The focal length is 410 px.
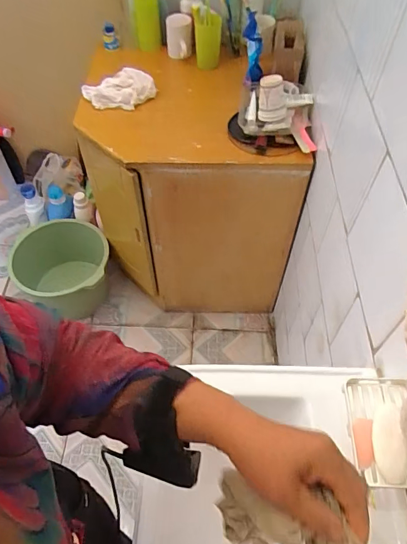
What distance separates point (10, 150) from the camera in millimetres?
1901

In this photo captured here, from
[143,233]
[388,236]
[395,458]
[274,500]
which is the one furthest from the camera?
[143,233]

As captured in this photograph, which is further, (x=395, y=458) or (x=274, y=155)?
(x=274, y=155)

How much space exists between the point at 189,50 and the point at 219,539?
1.468 m

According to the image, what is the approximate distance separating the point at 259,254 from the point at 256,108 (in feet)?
1.388

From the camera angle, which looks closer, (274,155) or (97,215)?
(274,155)

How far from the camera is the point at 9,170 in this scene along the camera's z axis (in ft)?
6.336

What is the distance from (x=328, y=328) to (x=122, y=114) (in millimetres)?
854

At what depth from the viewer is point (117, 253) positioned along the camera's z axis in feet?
5.355

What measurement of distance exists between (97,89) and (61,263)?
31.39 inches

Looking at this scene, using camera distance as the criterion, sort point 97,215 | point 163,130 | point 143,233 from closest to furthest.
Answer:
point 163,130
point 143,233
point 97,215

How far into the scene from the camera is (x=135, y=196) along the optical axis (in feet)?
3.958

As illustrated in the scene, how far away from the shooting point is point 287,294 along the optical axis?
1417 millimetres

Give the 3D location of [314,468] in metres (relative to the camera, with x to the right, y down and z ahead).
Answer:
(0.085, 0.150, 0.313)

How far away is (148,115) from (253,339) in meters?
0.861

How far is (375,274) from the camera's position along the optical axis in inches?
35.61

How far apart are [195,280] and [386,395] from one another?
3.148ft

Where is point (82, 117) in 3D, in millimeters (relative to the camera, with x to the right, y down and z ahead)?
(-371, -471, 1281)

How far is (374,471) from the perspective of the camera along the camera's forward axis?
47.9 centimetres

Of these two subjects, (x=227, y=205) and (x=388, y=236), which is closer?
(x=388, y=236)

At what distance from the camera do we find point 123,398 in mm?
346

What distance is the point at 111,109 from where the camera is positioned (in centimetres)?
126.3

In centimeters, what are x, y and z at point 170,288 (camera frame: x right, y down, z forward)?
(-11.8, 6.1, 148.1)
